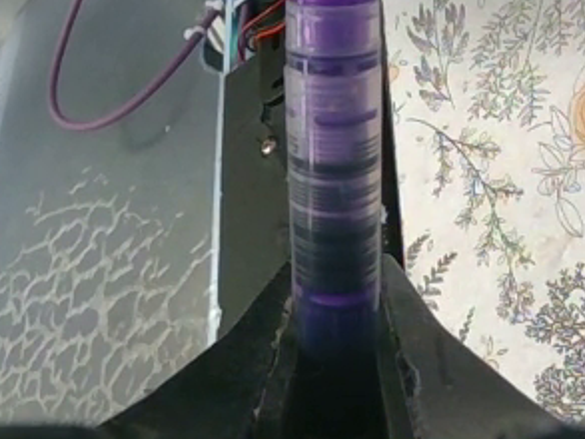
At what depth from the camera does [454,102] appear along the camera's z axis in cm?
40.8

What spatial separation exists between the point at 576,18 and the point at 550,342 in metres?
0.145

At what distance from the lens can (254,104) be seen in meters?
0.528

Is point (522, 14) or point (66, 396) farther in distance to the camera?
point (66, 396)

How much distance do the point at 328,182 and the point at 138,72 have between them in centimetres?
60.0

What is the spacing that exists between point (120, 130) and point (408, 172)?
11.99 inches

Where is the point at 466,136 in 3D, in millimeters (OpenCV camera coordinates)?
(81, -39, 395)

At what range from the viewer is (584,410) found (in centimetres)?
30.8

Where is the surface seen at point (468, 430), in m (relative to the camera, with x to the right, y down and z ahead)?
(0.015, 0.018, 0.076)

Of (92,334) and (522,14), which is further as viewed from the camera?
(92,334)

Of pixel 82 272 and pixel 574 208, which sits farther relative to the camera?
pixel 82 272

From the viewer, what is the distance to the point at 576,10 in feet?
1.221

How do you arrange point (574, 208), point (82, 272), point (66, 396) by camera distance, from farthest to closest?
point (82, 272)
point (66, 396)
point (574, 208)

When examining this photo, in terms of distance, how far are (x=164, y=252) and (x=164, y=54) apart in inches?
6.91

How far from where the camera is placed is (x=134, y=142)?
0.631 m

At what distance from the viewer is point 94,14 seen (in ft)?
2.561

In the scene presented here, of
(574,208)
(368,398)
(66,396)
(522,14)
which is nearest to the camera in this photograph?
(368,398)

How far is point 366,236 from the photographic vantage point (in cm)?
9.7

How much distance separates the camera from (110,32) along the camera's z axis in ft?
2.425

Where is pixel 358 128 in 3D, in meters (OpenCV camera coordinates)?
(0.007, -0.010, 0.091)

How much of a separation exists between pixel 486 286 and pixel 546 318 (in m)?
0.033

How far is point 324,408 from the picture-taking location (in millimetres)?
105

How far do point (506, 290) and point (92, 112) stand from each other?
0.450m
